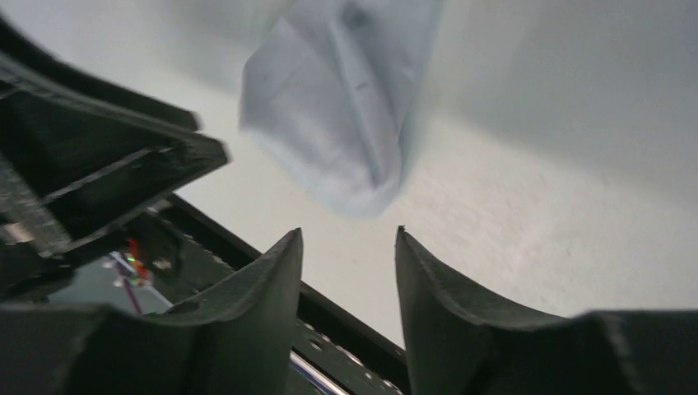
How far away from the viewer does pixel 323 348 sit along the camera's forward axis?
0.313 meters

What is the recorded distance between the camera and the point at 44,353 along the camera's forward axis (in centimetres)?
3.1

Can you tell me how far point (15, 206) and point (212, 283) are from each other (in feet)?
0.776

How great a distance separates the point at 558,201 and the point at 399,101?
0.323ft

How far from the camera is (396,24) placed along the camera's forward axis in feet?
0.613

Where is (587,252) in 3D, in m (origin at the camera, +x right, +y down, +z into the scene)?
(0.120, 0.028, 0.180)

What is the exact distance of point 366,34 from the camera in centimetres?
19.7

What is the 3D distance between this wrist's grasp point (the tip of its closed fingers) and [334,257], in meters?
0.124

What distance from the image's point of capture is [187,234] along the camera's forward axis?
1.169 feet

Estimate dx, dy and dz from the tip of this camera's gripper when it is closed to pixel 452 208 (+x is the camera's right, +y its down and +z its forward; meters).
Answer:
(0.060, -0.010, 0.059)

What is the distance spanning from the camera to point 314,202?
0.851 feet

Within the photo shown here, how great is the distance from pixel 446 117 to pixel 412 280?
0.367ft

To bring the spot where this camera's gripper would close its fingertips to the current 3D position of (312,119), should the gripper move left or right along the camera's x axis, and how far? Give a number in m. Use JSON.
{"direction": "left", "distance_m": 0.022}

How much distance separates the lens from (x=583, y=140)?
0.538 ft

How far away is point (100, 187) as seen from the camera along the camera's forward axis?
15.8cm

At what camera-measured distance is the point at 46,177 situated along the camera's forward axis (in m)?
0.145

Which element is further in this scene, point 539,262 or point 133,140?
point 539,262

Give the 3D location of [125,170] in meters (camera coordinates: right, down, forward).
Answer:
(-0.104, -0.012, 0.162)

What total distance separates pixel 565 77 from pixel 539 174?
4.7 centimetres

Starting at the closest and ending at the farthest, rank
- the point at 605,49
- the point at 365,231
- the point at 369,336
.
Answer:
the point at 605,49 < the point at 365,231 < the point at 369,336

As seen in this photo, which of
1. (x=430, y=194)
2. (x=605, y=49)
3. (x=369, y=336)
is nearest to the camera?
(x=605, y=49)

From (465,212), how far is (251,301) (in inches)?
6.12

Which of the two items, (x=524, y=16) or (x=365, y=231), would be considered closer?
(x=524, y=16)

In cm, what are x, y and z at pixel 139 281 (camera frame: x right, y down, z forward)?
(-26.7, 10.6, 44.2)

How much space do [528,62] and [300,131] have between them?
12.7 centimetres

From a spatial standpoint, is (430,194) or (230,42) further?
(230,42)

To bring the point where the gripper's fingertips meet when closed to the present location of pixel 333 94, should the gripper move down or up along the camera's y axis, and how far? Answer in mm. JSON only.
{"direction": "up", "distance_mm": 79}
